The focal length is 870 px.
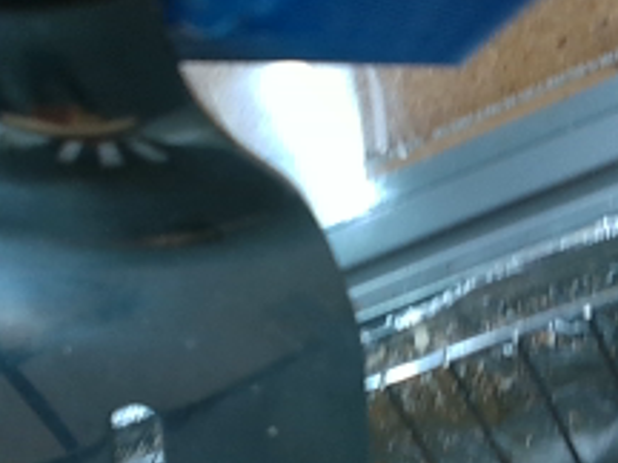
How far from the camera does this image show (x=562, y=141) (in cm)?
26.2

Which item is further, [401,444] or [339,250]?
[401,444]

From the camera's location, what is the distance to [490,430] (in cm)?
31.2

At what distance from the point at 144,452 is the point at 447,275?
13.6cm

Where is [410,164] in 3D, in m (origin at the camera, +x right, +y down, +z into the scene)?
(0.031, -0.021, 0.273)

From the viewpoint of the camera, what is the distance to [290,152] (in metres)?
0.343

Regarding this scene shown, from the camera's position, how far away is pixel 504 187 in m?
0.267

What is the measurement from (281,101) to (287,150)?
0.019 meters

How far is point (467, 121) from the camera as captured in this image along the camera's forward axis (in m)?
0.266

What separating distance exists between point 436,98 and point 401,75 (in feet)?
0.051

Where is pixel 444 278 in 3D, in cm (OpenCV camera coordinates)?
(4.1, 1.4, 26.6)

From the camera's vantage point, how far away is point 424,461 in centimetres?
32.2

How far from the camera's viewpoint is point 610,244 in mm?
256

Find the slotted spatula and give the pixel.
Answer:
(118, 355)

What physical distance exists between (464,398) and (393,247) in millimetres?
66

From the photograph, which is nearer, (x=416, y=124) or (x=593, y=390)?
(x=593, y=390)

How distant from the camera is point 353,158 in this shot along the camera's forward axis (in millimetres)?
343

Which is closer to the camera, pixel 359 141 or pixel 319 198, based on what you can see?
pixel 319 198

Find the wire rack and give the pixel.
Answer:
(562, 384)
